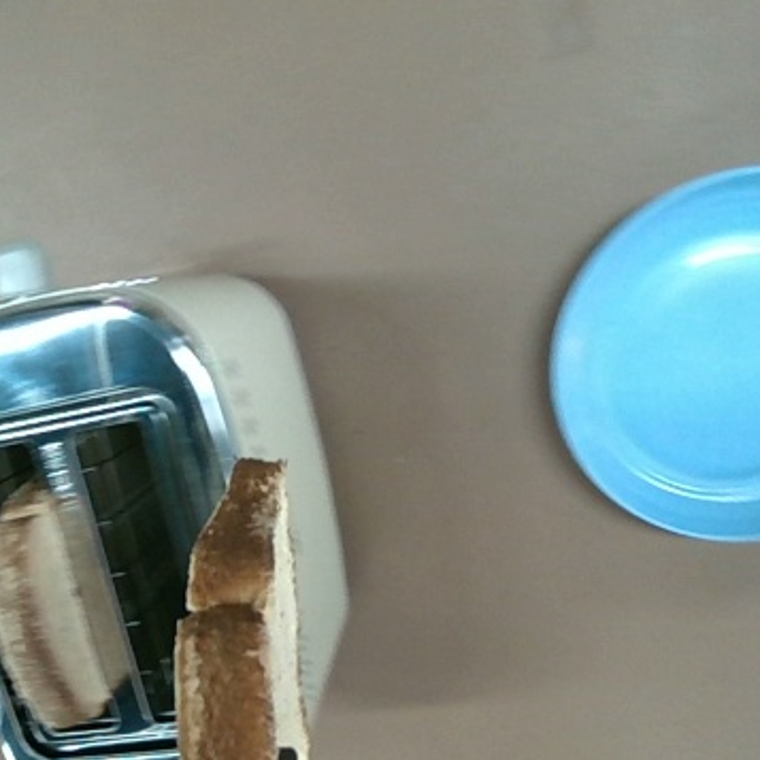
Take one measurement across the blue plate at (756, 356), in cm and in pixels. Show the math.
Actual size ≈ 19.9 cm
Edges: (756, 169), (756, 539)
Size in pixels = 539 - 169 = 370 px
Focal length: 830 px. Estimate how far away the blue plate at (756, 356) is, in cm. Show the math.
Distance from the camera = focal length * actual size / size in pixels = 830 * 19.9 / 370 = 44.6 cm
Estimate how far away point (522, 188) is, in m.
0.453
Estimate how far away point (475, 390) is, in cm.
48.8
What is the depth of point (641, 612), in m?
0.507
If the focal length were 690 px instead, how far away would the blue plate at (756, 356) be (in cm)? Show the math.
Distance from the camera = focal length * actual size / size in pixels = 690 * 19.9 / 370 = 37.1 cm
